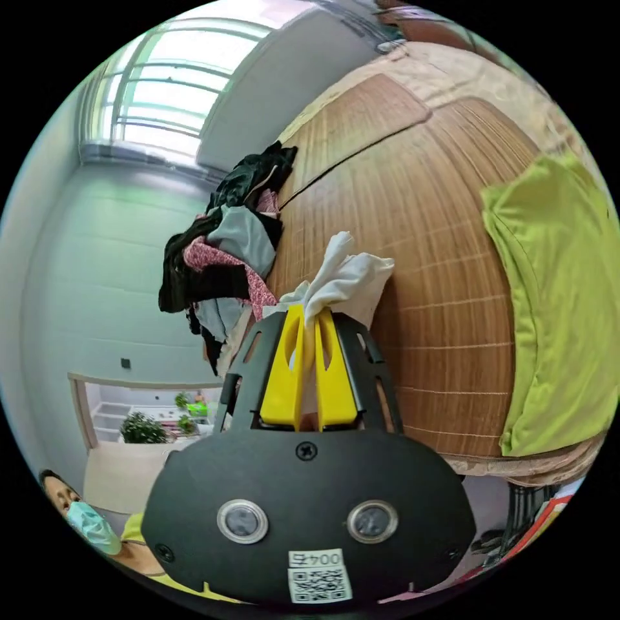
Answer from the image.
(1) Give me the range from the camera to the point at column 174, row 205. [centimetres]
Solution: That's 174.4 cm.
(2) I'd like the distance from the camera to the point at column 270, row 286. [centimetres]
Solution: It's about 70.2 cm away.
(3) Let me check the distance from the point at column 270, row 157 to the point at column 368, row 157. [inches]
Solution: Best guess: 24.8 in.
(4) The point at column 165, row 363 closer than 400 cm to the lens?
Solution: Yes
